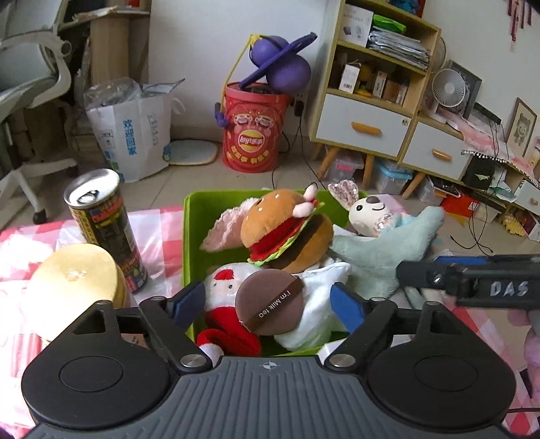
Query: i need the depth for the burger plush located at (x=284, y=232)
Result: 20.0 cm.
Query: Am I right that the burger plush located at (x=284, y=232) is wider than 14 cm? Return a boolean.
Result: False
